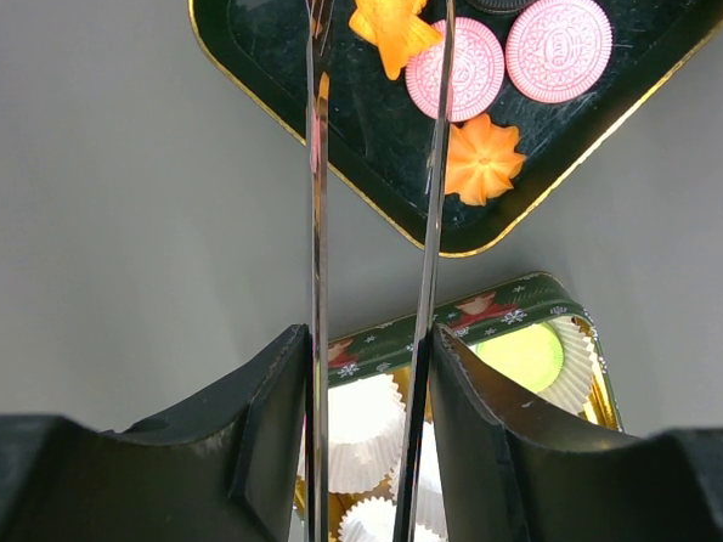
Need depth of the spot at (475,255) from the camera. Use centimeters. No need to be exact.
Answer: Approx. 25 cm
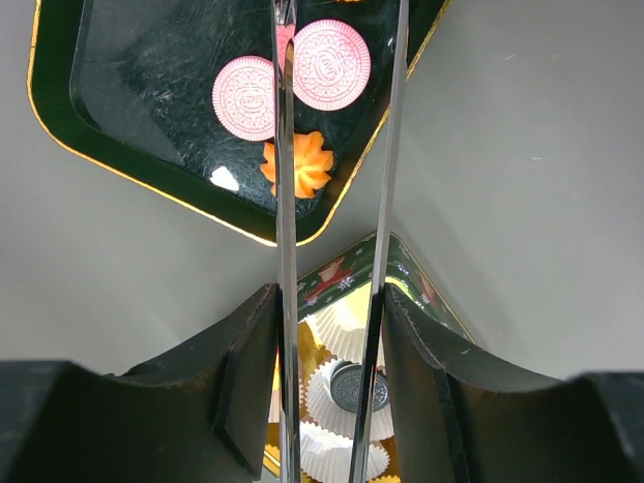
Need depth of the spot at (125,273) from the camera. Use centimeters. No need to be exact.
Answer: Approx. 30 cm
